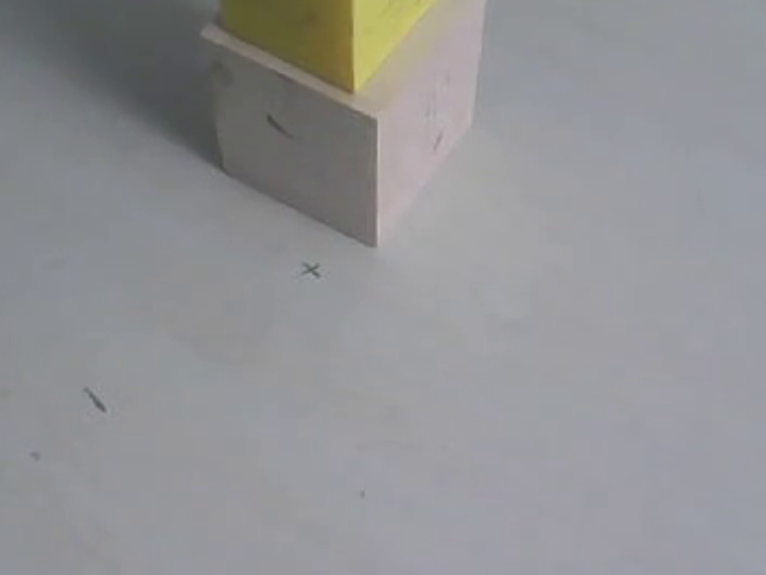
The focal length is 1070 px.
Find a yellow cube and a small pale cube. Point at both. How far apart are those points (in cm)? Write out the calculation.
Yellow cube: at (330, 22), depth ≈ 36.6 cm
Small pale cube: at (330, 152), depth ≈ 41.9 cm
Difference in the image plane ≈ 2.9 cm
Depth difference = 41.9 − 36.6 = 5.3 cm
Total distance = √(difference in the image plane² + depth difference²) = √(2.9² + 5.3²) = 6.0 cm
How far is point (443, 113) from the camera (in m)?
0.440
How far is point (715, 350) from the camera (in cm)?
42.3
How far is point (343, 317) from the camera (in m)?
0.444
